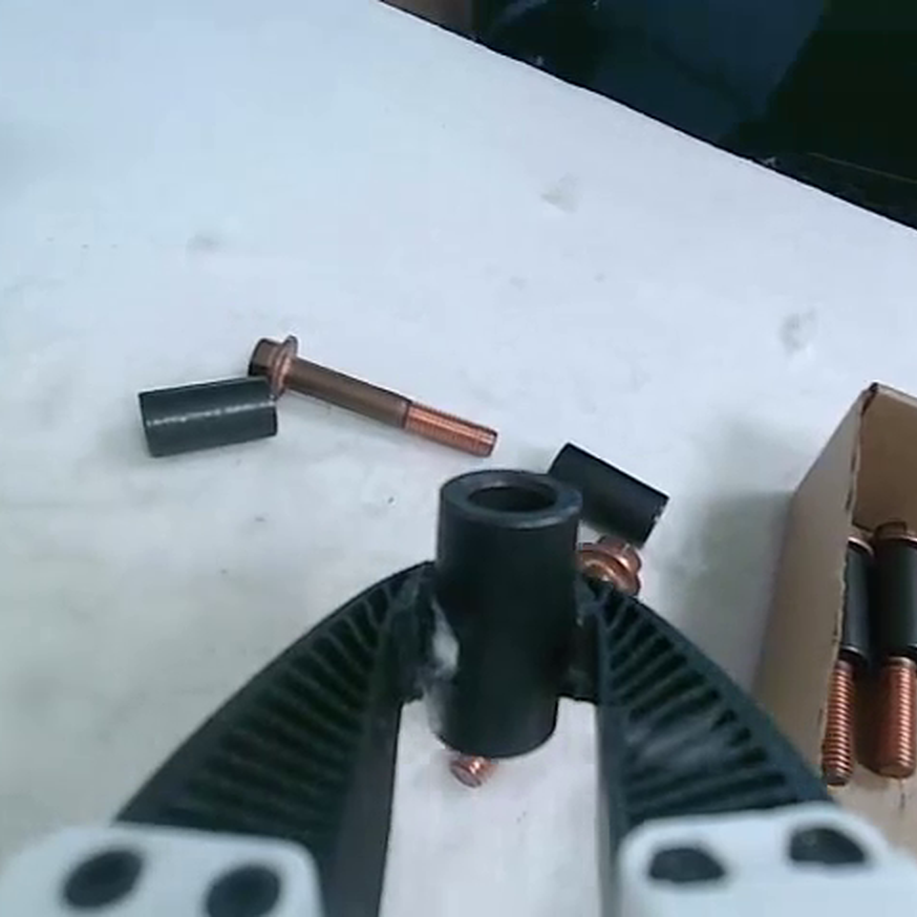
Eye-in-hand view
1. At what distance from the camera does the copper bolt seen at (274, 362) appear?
approx. 24.9 centimetres
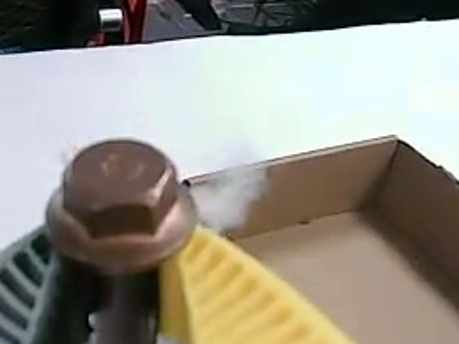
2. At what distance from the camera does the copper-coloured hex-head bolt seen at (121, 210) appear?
approx. 11.4 centimetres
